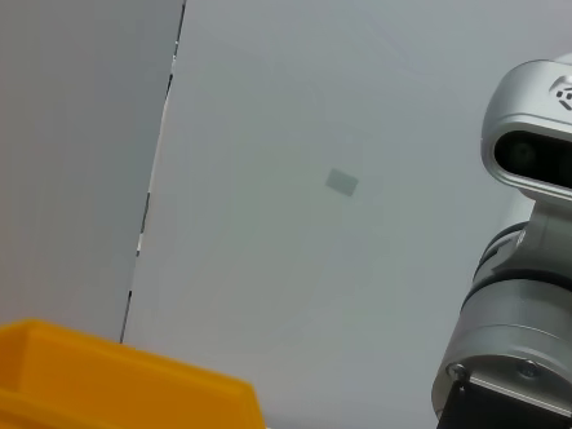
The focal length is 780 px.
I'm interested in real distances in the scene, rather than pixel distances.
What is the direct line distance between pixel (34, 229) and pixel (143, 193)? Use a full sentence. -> distance from pixel (34, 229) to pixel (143, 193) is roughly 19 cm
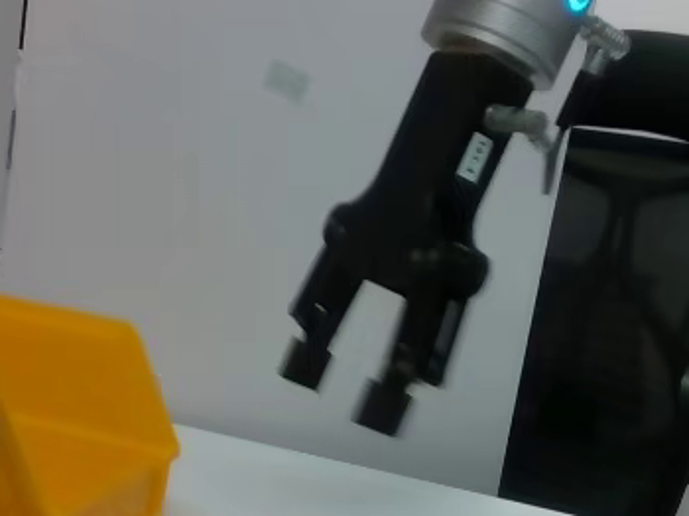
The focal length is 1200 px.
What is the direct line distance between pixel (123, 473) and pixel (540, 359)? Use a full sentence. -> distance from pixel (123, 473) to pixel (540, 359) is roughly 180 cm
